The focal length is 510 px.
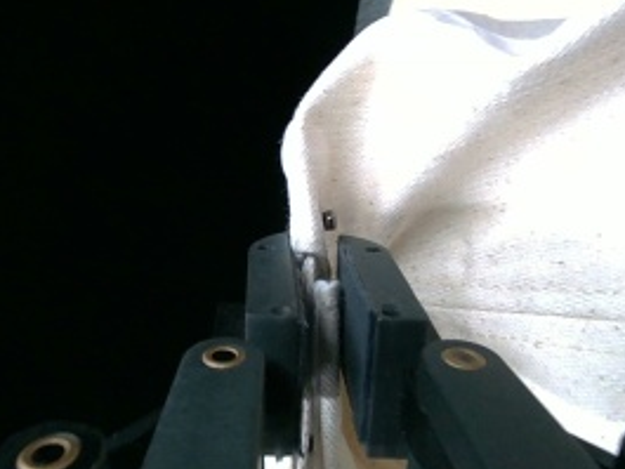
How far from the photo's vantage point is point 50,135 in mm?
934

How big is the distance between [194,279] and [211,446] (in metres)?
1.165

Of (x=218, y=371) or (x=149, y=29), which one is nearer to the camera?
(x=218, y=371)

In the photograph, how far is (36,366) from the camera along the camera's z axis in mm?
997

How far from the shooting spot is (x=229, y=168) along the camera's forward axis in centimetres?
119.8

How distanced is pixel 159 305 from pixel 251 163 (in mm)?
398

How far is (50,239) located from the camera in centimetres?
96.8

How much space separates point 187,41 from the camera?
1.080 meters

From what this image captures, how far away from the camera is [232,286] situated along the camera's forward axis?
1254mm

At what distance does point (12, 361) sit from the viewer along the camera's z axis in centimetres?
96.4

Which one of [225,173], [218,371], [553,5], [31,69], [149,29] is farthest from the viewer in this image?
[225,173]

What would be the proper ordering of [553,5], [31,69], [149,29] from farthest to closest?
1. [149,29]
2. [31,69]
3. [553,5]

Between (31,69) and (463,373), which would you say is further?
(31,69)

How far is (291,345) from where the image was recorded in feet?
0.263

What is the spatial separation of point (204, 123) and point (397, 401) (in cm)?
112.3

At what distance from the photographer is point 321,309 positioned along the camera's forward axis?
0.095 m

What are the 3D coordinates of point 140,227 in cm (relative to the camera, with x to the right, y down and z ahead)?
(-37.2, -1.5, 108.1)

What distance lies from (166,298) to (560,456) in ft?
3.807

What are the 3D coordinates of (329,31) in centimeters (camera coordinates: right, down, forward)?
(4.0, -52.3, 133.9)

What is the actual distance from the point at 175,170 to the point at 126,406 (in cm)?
55.3

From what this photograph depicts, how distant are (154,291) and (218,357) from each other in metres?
1.114

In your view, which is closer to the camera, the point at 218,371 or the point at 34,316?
the point at 218,371

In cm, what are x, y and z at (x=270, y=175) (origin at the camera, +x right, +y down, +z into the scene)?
(-10.7, -14.6, 127.3)
